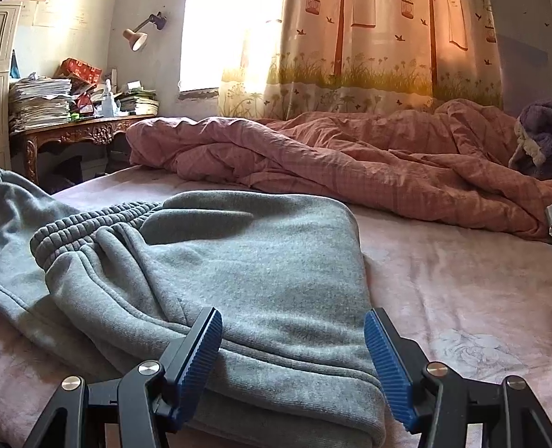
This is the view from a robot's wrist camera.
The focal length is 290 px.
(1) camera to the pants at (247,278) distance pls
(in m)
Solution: It's about 0.185 m away.
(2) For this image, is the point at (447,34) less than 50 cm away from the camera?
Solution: no
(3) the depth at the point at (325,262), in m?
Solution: I'd estimate 0.205 m.
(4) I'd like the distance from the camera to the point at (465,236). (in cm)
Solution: 39.6 cm or so.
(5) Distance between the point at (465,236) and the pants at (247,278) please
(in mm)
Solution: Estimated: 391 mm.
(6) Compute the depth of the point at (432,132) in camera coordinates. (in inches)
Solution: That's 30.2 in.
